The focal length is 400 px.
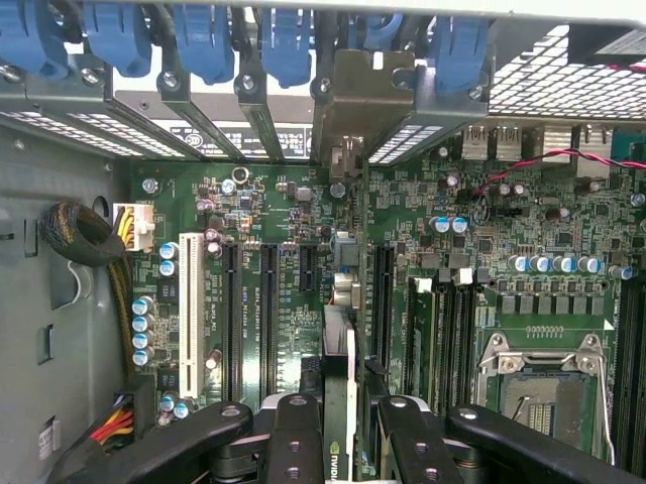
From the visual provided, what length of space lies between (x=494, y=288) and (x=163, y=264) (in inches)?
7.14

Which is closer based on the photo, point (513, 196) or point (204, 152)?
point (204, 152)

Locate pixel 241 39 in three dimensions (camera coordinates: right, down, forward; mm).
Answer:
(-20, -52, 99)

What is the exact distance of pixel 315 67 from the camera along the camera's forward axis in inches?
4.01

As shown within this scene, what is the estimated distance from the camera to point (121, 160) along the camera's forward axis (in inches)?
8.10

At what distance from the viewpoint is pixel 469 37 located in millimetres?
91

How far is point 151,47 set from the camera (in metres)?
0.098

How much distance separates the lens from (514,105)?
0.540ft

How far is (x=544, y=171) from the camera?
0.696 ft

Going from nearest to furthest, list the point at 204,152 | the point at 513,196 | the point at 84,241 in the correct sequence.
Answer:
the point at 84,241 → the point at 204,152 → the point at 513,196

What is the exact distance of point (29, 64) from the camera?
0.307 ft

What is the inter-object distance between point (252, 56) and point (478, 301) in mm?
180

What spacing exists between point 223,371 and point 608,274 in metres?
0.224

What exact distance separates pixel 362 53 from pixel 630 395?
0.826ft

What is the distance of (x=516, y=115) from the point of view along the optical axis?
0.180 m

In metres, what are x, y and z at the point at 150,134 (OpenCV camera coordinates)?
(-0.065, -0.043, 0.150)

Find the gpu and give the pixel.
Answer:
[341,334]

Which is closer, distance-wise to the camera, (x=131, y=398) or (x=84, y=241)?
(x=84, y=241)
